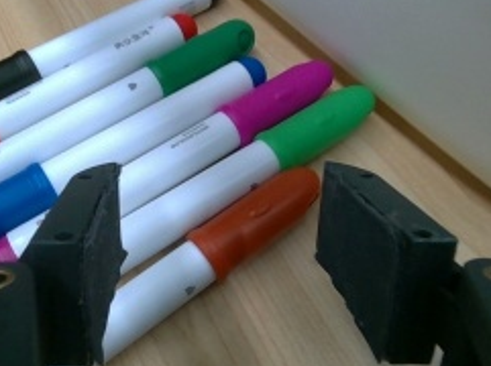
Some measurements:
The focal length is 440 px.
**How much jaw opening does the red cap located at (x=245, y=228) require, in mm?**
approximately 15 millimeters

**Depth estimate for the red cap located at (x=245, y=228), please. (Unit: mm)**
approximately 133 millimeters

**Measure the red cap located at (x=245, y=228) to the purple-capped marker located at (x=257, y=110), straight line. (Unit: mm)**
approximately 45 millimeters

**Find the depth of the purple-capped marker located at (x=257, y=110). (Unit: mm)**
approximately 156 millimeters

